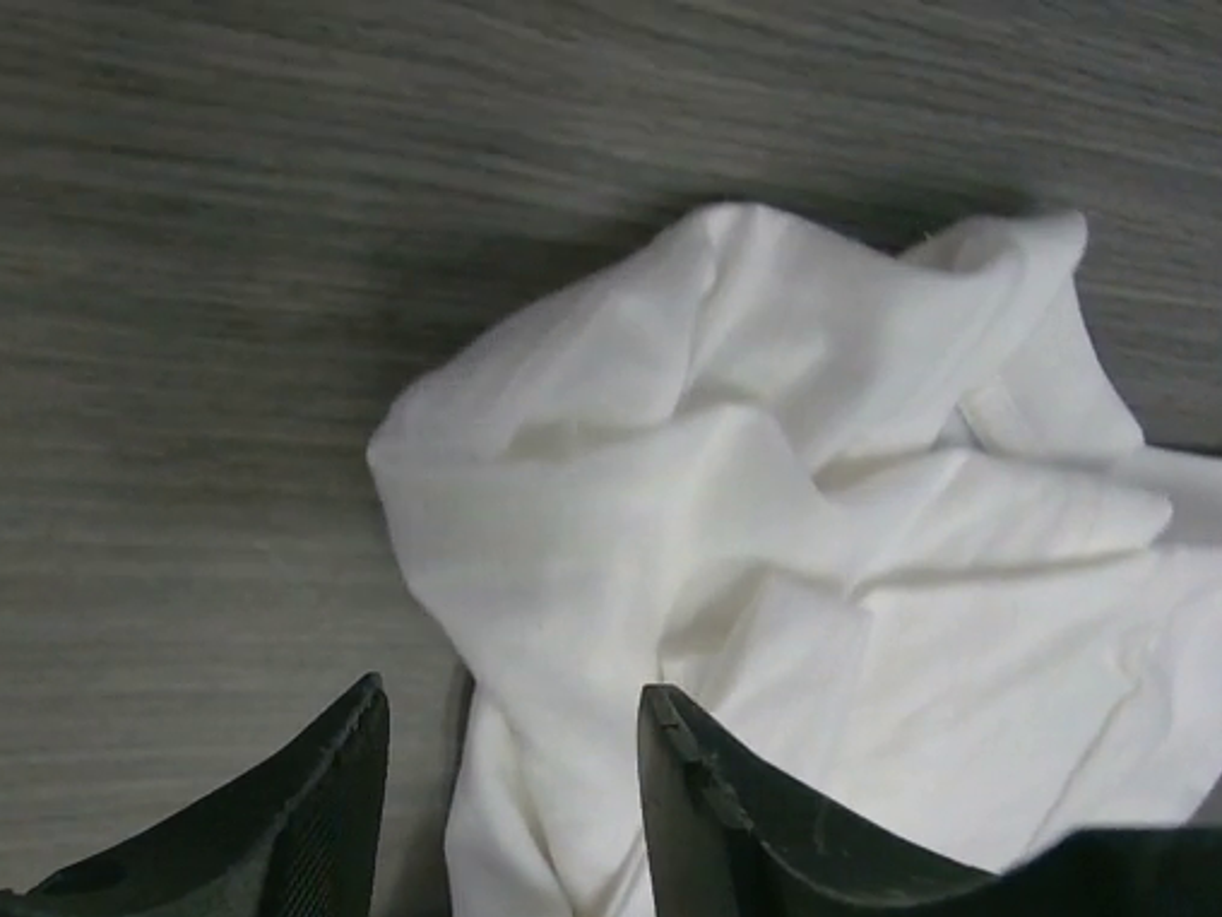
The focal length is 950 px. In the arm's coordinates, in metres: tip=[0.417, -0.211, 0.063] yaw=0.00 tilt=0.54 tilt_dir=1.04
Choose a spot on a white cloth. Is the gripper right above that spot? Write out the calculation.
White cloth: pixel (797, 475)
Where the gripper would land: (479, 626)
Error right in the picture ≈ 0.062 m
Error up in the picture ≈ 0.023 m
Picture right, in the arm's axes = (cos(yaw), sin(yaw)) = (cos(0.00), sin(0.00)) = (1.000, 0.000)
Picture up, in the arm's axes = (-sin(yaw), cos(yaw)) = (0.000, 1.000)
Move = error right × picture right + error up × picture up = 0.062 × (1.000, 0.000) + 0.023 × (0.000, 1.000) = (0.062, 0.023) m
New position = tip + move = (0.417, -0.211) + (0.062, 0.023) = (0.479, -0.188) m
Distance to move = √(0.062² + 0.023²) = 0.066 m
Lined up (within 0.02 m)? 0.066 ≥ 0.02, so no
